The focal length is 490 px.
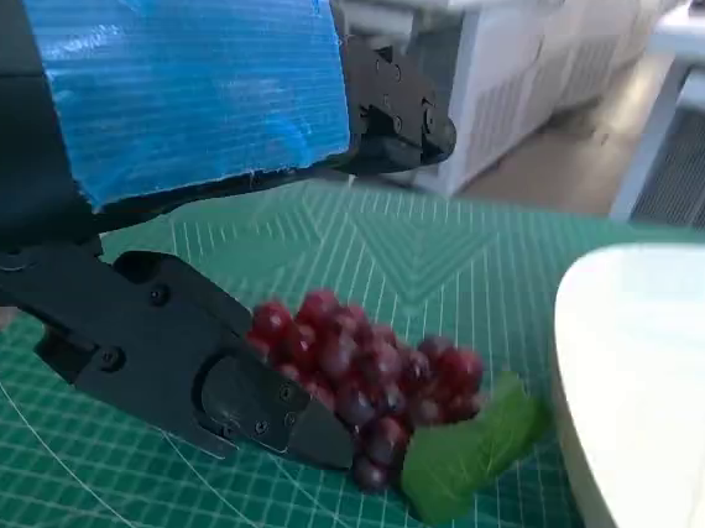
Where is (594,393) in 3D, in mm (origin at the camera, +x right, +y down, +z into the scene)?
(123, 66, 245)

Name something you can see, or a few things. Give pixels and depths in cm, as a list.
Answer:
- grapes (365, 377): 19.4 cm

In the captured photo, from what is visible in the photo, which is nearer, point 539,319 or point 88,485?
point 88,485

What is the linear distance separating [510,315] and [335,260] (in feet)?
0.40

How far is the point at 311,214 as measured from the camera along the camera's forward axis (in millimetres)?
387

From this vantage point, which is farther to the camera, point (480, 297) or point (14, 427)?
point (480, 297)

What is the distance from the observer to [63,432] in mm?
223

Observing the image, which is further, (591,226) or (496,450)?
(591,226)

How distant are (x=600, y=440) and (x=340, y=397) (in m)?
0.13

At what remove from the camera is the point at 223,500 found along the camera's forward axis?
0.20 m

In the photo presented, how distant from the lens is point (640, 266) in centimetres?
27.3

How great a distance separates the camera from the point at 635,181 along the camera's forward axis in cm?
116.9

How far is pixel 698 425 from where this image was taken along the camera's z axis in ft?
0.78

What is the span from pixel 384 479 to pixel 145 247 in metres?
0.24

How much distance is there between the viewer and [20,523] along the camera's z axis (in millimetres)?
191

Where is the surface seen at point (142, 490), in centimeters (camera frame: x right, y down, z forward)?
(-8.8, 9.5, 20.4)

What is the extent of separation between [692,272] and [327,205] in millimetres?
255

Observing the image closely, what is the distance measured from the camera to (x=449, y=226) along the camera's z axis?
38.2cm
